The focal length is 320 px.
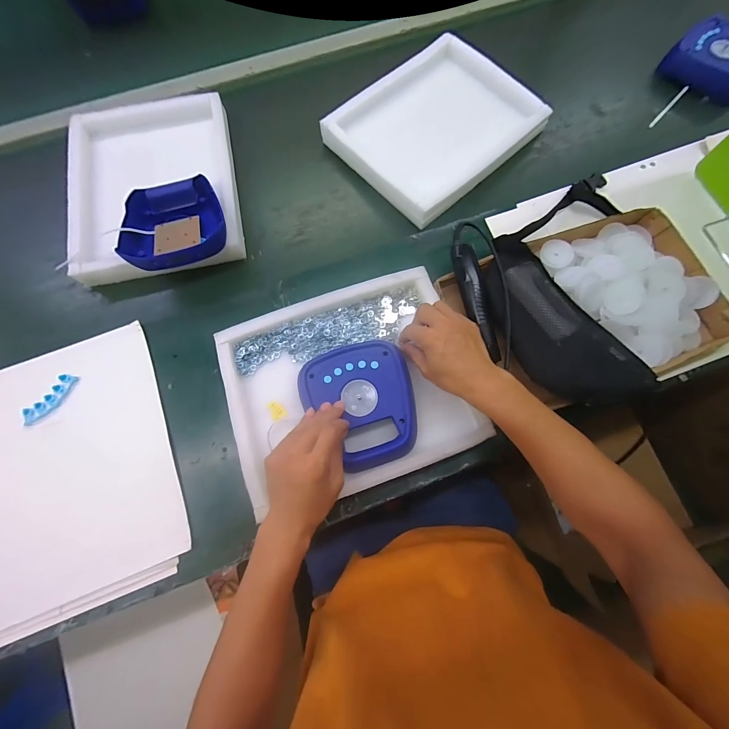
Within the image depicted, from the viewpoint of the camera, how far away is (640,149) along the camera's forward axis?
2.083 feet

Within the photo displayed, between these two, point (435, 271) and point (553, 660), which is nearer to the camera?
point (553, 660)

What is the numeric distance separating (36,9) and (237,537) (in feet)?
3.865

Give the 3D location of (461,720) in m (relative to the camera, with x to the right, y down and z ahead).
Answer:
(0.075, 0.274, 0.247)

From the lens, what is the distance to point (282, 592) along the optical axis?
0.370 meters

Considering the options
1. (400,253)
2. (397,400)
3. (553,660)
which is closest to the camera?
(553,660)

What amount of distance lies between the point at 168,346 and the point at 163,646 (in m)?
0.813

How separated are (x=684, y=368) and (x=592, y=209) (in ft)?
1.007

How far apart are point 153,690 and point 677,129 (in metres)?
1.712

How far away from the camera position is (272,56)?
2.283ft

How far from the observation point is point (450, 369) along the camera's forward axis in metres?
0.408

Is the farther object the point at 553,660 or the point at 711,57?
the point at 711,57

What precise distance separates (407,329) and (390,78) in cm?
53.2

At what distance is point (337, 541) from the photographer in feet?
1.871

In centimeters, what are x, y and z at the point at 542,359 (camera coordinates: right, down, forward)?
(28.6, -0.8, 51.6)

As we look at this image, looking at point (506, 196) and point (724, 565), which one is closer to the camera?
point (506, 196)

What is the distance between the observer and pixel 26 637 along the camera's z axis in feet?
1.389

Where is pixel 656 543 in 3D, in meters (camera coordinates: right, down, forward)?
(0.302, 0.185, 0.332)

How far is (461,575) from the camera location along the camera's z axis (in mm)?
450

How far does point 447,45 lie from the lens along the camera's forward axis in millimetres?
642

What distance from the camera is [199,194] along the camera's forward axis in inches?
22.16

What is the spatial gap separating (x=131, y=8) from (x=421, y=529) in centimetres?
129.2

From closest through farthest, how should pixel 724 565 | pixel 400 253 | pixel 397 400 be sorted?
pixel 397 400 → pixel 400 253 → pixel 724 565
